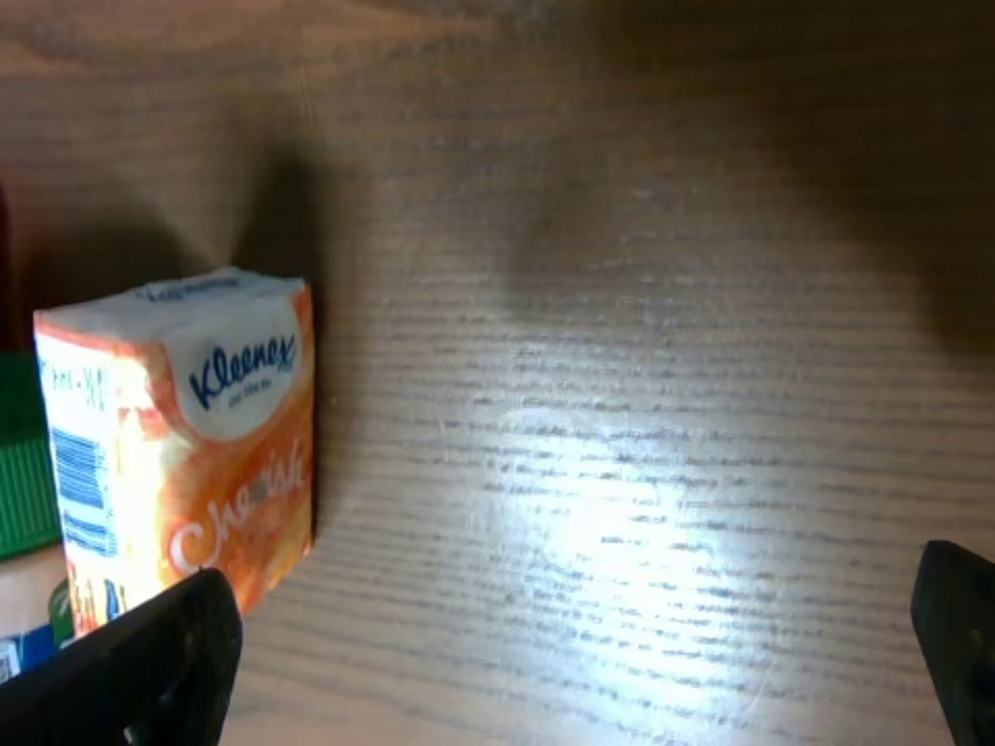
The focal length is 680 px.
Operator: To close up the packing gap between the gripper and the barcode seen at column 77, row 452, which direction should the barcode be pushed, as seen from the camera, left or right?
Robot: right
Operator: After a left-right mirror of this image, would the orange tissue pack sit in the right or left half?
Robot: right
Operator: Would turning the camera left swing it toward or away from the orange tissue pack?
Robot: toward
Operator: If the robot's rightward approach in the camera view was meant to end in line with the barcode, which error did it make, stopped short or overshot?
Robot: overshot
